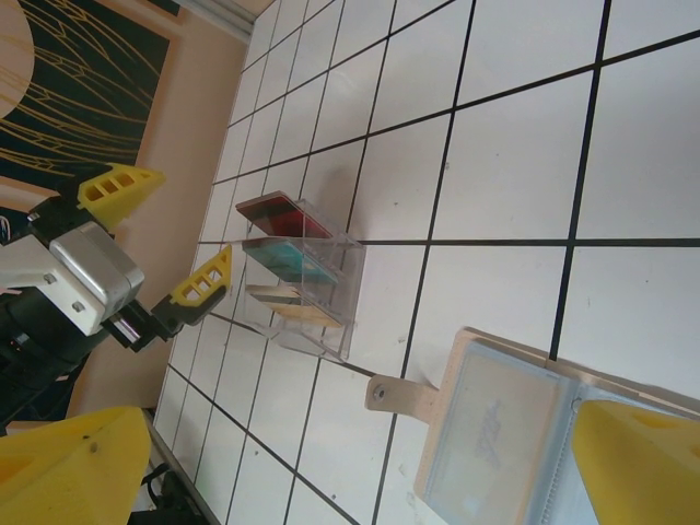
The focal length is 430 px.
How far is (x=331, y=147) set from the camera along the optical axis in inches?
17.14

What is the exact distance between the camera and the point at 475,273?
0.265m

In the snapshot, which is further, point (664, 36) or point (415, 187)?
point (415, 187)

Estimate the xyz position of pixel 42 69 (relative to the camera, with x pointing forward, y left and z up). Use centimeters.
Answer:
(63.2, 45.5, 29.2)

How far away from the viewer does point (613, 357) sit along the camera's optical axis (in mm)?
195

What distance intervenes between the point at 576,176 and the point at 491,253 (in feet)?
0.203

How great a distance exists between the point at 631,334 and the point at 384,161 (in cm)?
23.0

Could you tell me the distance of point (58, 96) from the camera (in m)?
0.645

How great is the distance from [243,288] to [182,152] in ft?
1.153

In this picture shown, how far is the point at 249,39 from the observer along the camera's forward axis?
0.756m

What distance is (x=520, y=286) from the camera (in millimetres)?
239

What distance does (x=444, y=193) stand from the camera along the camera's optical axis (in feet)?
0.984

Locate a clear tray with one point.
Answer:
(329, 327)

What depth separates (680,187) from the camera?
7.43 inches

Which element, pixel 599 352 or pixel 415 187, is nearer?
pixel 599 352

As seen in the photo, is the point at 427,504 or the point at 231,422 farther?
the point at 231,422

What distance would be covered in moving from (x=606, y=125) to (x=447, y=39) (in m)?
0.163

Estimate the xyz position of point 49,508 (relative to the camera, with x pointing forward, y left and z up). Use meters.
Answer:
(0.064, 0.044, -0.036)
